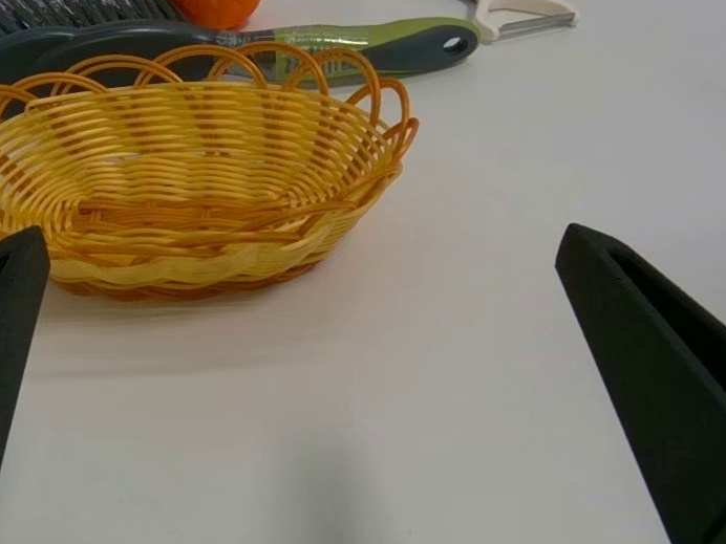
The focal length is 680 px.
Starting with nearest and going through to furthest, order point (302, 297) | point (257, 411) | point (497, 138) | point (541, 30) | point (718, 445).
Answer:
point (718, 445) → point (257, 411) → point (302, 297) → point (497, 138) → point (541, 30)

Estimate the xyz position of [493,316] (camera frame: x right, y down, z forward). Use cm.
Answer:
(4.5, 1.6, 25.2)

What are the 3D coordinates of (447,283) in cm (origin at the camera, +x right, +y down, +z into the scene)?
(3.0, 0.4, 26.3)

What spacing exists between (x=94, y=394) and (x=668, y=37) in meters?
0.39

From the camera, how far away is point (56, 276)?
0.23m

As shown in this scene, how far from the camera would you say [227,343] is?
23.7cm

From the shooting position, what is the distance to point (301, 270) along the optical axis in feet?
0.87

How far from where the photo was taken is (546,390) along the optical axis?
22.8 centimetres

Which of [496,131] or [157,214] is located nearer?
[157,214]

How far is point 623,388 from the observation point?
0.11m

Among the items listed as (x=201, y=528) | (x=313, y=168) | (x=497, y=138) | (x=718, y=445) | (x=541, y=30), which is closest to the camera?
(x=718, y=445)

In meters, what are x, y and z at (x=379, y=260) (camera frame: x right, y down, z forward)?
(0.005, -0.005, 0.271)

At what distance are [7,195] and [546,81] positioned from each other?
28.2 centimetres

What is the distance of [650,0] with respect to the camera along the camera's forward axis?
0.47m

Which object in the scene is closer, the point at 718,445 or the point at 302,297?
the point at 718,445

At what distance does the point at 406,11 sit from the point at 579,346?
0.29m

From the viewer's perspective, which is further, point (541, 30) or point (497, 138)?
point (541, 30)

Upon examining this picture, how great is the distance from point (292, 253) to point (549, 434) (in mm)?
101

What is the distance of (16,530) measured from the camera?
0.18 meters

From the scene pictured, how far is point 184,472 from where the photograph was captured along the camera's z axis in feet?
0.65

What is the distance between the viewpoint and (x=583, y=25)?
0.44m

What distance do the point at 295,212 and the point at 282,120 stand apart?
2.02 inches

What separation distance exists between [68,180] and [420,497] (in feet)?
0.62
